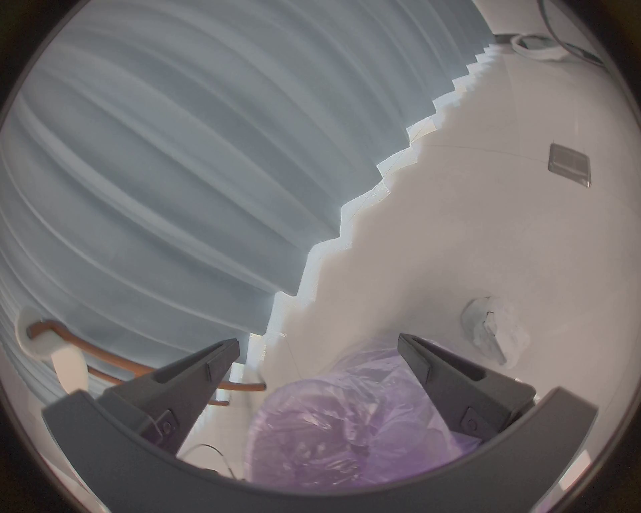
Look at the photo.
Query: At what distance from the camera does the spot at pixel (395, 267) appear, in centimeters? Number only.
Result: 38
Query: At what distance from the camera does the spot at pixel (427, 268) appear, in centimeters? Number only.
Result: 33
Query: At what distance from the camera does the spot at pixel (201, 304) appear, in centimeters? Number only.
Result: 43
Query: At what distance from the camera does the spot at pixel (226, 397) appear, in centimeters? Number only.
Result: 61
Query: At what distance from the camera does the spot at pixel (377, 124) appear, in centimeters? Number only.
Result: 43
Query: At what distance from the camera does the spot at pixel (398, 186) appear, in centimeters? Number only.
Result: 49
